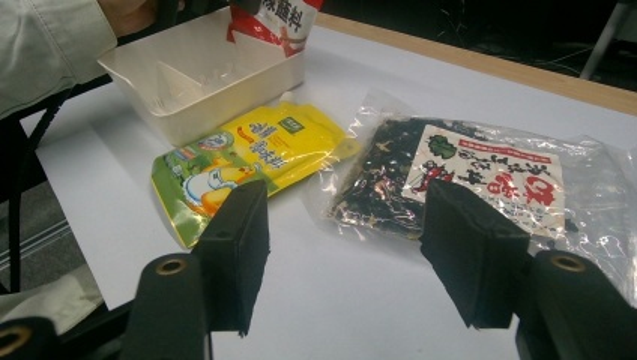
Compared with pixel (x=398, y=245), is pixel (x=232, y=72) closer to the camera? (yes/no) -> no
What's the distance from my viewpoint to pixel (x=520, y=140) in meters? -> 0.315 m
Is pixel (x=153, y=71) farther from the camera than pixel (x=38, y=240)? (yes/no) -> no
